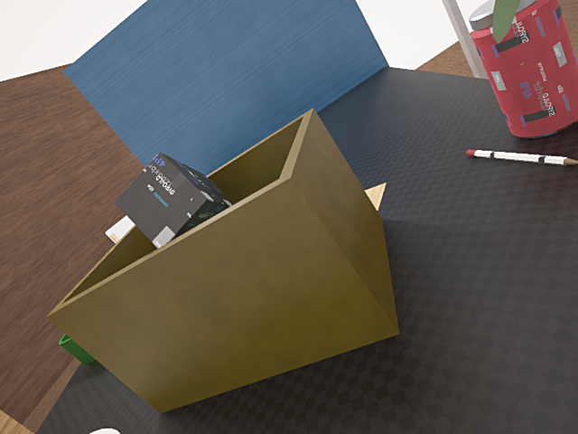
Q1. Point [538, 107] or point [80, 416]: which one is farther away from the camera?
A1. Point [80, 416].

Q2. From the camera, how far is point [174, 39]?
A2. ~123.8 cm.

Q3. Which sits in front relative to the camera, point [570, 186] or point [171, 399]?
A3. Point [570, 186].

